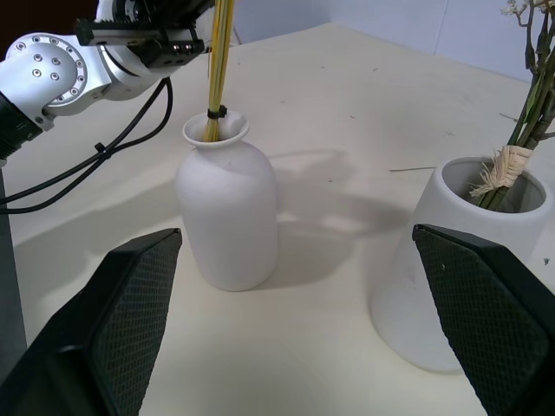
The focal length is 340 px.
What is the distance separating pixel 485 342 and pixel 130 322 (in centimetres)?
7.1

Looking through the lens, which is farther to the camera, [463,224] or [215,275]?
[215,275]

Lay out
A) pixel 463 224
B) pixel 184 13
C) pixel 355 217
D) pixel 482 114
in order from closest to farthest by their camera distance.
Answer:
1. pixel 463 224
2. pixel 184 13
3. pixel 355 217
4. pixel 482 114

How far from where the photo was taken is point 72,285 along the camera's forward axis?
298 millimetres

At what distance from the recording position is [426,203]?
7.52 inches

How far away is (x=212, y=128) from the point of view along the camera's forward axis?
22.7 centimetres

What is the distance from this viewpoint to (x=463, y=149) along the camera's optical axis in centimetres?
42.9

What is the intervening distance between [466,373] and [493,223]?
0.364 feet

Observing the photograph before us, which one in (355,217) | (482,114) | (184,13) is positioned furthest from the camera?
(482,114)

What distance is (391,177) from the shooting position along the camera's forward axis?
0.393 meters

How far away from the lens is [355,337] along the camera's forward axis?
0.254 metres

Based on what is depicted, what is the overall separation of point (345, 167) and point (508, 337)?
0.358 meters

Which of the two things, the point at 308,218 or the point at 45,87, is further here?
the point at 308,218

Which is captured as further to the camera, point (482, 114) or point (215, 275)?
point (482, 114)

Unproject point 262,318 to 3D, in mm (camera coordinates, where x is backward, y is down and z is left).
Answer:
(-270, 88, 8)

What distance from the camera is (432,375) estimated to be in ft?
0.757

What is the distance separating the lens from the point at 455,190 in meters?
0.203

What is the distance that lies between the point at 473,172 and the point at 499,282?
0.155 m

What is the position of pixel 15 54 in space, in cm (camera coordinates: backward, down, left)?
(-24.2, -10.9, 18.3)

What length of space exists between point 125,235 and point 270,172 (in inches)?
7.05

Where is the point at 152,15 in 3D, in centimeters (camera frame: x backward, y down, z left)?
(-22.1, -12.5, 7.8)

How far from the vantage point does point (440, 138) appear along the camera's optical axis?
17.72 inches

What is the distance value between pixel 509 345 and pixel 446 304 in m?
0.022
